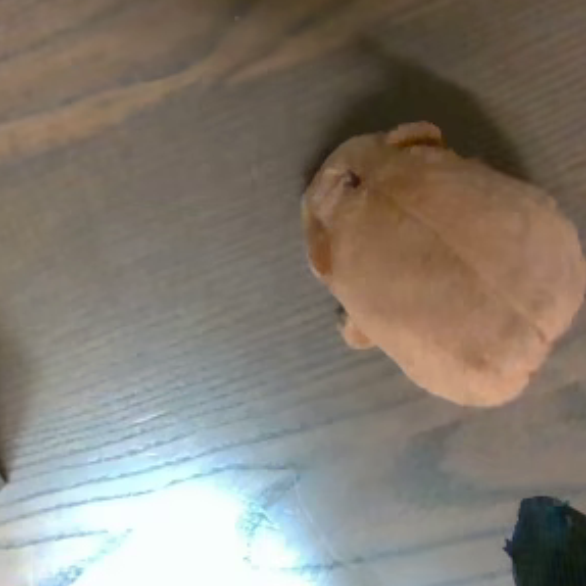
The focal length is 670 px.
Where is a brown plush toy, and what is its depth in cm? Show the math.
Pixel: (444, 254)
Edge pixels: (311, 186), (557, 336)
Size in pixels = √((557 - 311)² + (336 - 186)²) = 288 px
Physical size ≈ 10.5 cm
Distance = focal length · physical size / size in pixels = 670 · 10.5 / 288 = 24.4 cm
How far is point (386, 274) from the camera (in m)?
0.23
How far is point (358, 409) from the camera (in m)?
0.31
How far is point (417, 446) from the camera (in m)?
0.31
